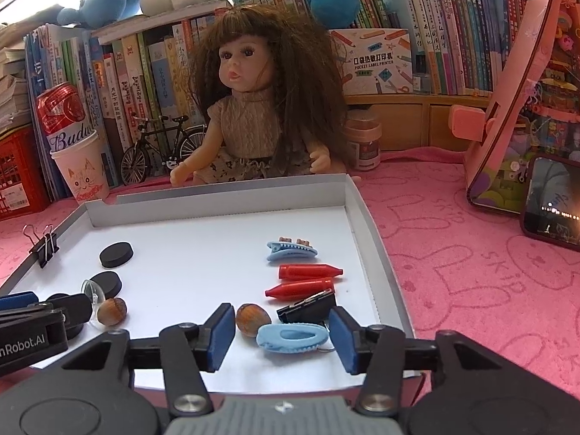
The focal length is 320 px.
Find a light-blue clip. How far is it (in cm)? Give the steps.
Position in the image: (278, 337)
Edges: (292, 323), (292, 353)
Size in the image = 353 - 323 = 30 px
Physical size ≈ 1.7 cm
Depth = focal length * physical size / size in the image = 320 * 1.7 / 30 = 18.1 cm
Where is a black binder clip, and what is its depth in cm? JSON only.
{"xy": [43, 248], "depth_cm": 24.8}
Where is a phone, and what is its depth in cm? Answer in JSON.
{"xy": [553, 214], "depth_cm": 22.4}
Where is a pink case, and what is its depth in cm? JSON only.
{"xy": [527, 105], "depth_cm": 22.3}
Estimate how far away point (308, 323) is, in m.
0.179
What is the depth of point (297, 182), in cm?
31.2
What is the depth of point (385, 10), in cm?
39.9
